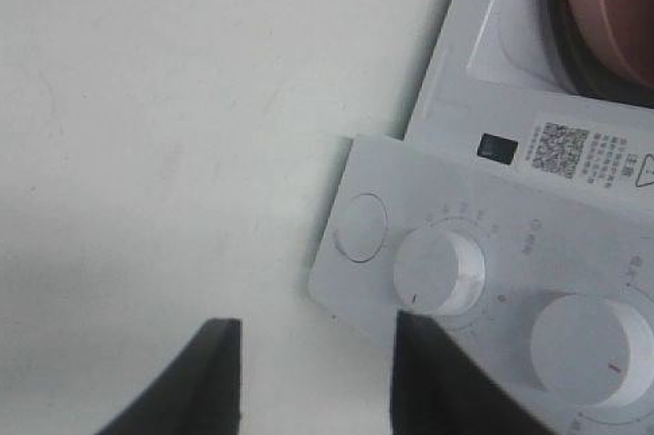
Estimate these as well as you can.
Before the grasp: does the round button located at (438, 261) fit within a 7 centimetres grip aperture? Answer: Yep.
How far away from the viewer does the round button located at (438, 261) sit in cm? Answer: Approx. 28.7 centimetres.
